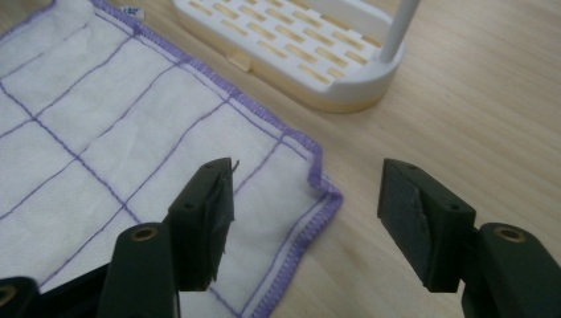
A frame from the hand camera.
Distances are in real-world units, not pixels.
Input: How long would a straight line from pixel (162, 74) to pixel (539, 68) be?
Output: 236 mm
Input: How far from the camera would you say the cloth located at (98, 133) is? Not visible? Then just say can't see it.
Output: 164 mm
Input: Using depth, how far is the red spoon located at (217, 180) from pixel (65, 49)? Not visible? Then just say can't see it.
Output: can't see it
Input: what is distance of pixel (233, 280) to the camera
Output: 128 mm
